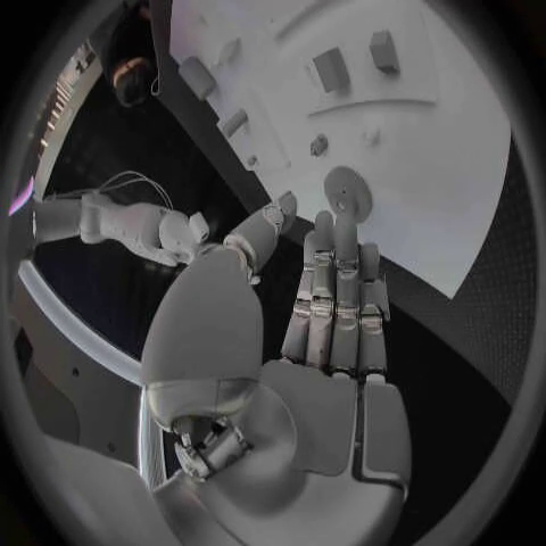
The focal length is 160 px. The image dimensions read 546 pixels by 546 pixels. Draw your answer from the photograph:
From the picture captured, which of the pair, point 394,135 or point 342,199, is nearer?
point 394,135

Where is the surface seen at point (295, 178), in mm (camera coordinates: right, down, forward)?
(32, -118, 221)

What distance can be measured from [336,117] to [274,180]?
183 mm

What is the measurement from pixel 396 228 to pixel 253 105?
7.87 inches

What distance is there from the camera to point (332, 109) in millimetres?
99

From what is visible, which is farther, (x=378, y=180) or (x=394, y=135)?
(x=378, y=180)

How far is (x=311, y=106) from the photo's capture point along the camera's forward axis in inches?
4.22

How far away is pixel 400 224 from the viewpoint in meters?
0.12

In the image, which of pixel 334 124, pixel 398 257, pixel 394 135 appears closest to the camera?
pixel 394 135

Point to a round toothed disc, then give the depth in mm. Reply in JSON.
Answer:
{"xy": [347, 188], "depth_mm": 136}

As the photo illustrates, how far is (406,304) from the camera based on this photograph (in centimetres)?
19.5

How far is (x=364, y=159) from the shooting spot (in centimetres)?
11.2

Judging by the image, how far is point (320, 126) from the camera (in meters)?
0.12

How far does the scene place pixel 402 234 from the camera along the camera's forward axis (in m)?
0.13

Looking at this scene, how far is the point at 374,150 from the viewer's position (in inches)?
3.84

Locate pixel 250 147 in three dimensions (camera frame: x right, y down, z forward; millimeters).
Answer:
(-39, -167, 223)

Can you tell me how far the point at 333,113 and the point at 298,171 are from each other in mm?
102

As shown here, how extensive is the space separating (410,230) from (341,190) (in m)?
0.08
